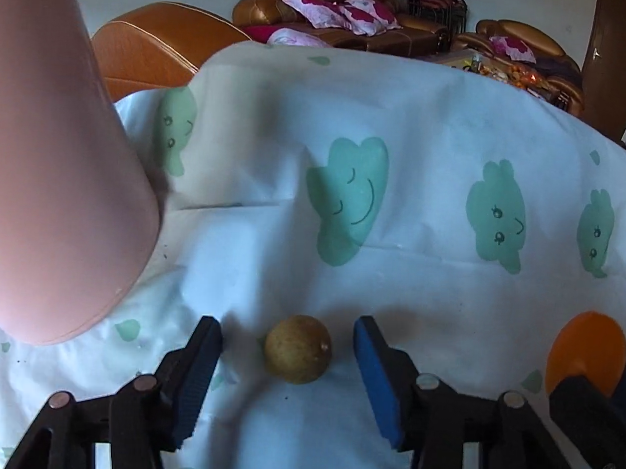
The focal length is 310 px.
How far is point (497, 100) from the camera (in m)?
0.145
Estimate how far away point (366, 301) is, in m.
0.133
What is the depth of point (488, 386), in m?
0.102
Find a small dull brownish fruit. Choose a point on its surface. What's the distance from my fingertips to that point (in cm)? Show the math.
Where the fingertips would meet: at (286, 326), depth ~ 13.1 cm
Small dull brownish fruit: at (298, 349), depth ~ 10.0 cm
Ahead = object depth - fingertip depth = 10.0 - 13.1 = -3.1 cm
Right of the fingertips ~ 0.4 cm
Down from the fingertips ~ 0.0 cm
Total distance = sqrt(ahead**2 + right**2 + down**2) = sqrt((-3.1)**2 + 0.4**2 + 0.0**2) = 3.1 cm
